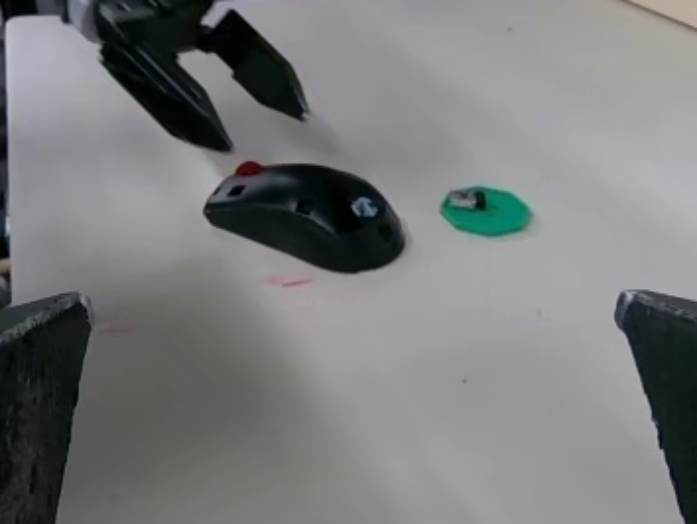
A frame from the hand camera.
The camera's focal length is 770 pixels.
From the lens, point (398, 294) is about 375mm away.
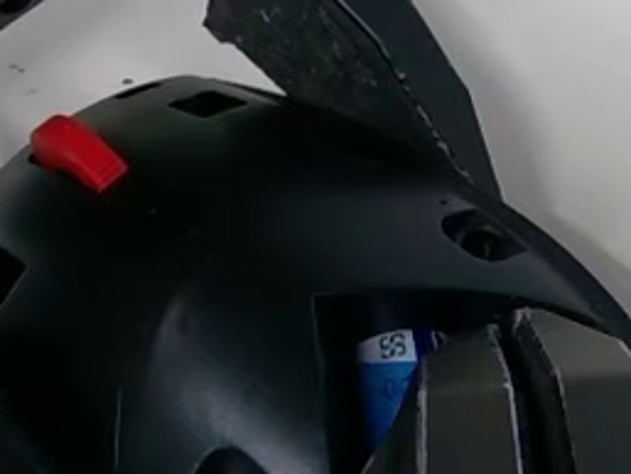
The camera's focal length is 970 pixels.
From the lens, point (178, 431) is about 104mm away.
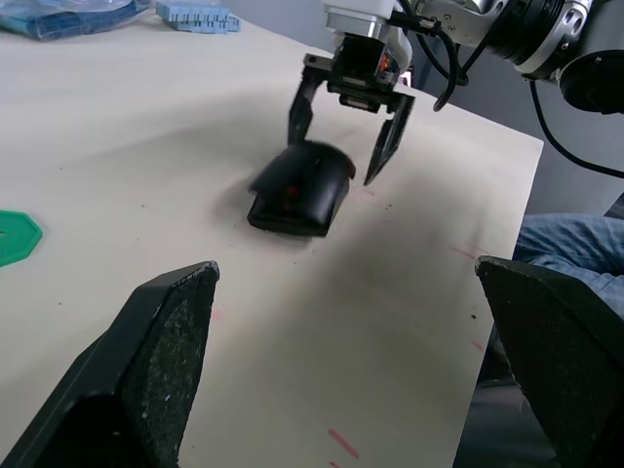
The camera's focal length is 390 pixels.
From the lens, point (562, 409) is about 69mm away.
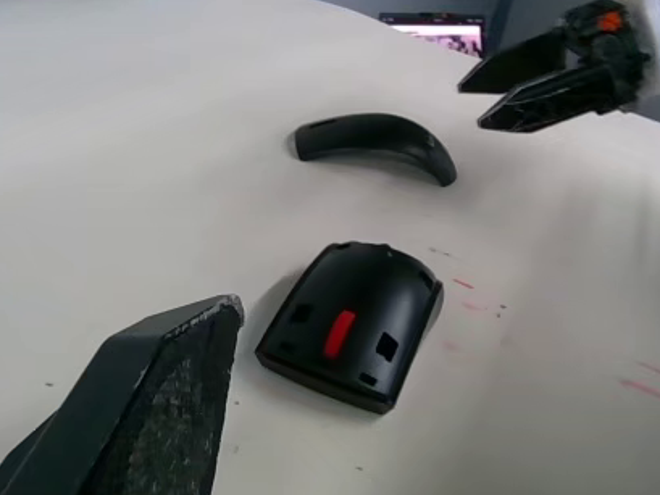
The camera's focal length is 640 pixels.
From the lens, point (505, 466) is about 224mm away.
